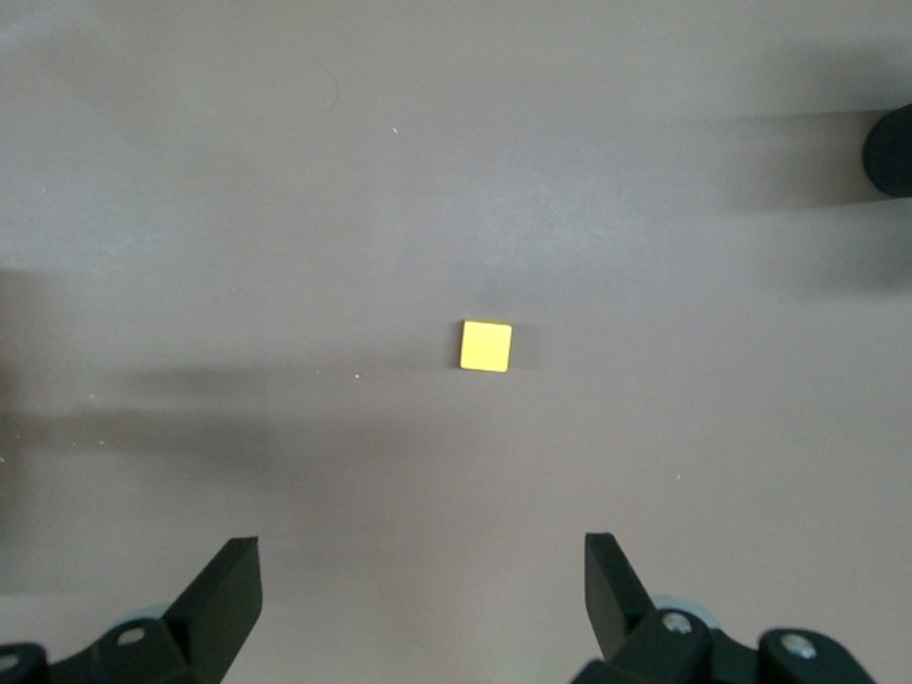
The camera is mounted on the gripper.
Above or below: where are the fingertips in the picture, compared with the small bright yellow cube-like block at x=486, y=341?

below

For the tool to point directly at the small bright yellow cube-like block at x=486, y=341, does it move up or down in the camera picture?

up

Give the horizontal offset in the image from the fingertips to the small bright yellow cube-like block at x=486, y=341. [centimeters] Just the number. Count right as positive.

4

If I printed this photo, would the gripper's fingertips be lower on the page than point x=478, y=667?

no

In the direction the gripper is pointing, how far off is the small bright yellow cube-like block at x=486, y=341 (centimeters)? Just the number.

42

